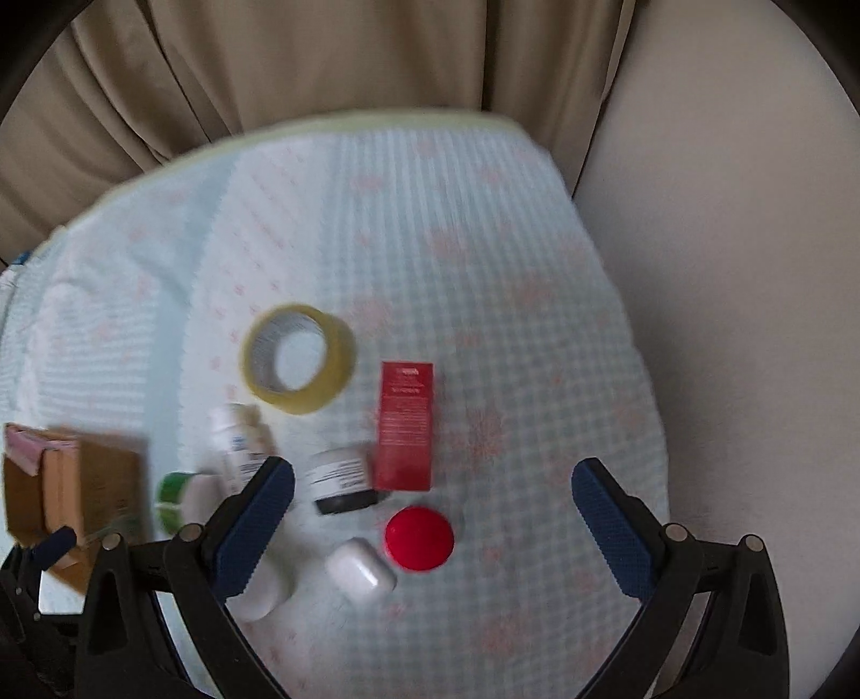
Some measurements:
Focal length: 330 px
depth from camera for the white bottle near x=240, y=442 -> 230 mm.
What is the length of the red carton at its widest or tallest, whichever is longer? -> 97 mm.
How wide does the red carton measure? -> 39 mm.
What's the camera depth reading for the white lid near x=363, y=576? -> 216 mm.
